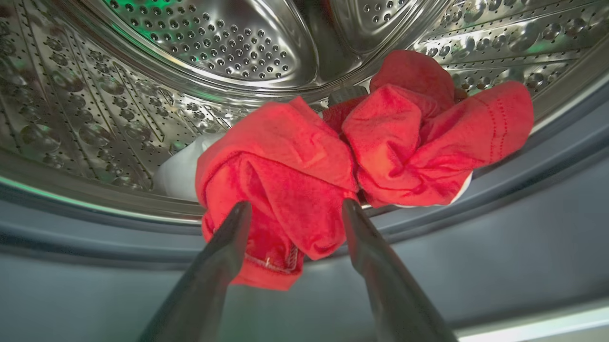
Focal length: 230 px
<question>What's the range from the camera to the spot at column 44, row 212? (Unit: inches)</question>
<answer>Maybe 5.0 inches.</answer>
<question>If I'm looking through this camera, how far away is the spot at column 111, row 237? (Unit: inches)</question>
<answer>Estimated at 5.9 inches.</answer>
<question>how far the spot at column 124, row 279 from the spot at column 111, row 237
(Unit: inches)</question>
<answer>The distance is about 1.1 inches.</answer>
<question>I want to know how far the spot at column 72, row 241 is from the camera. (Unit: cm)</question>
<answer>Approximately 13.4 centimetres.</answer>
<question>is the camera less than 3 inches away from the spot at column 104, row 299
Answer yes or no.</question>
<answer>No.</answer>
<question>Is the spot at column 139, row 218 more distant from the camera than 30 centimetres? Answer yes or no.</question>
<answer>No.</answer>
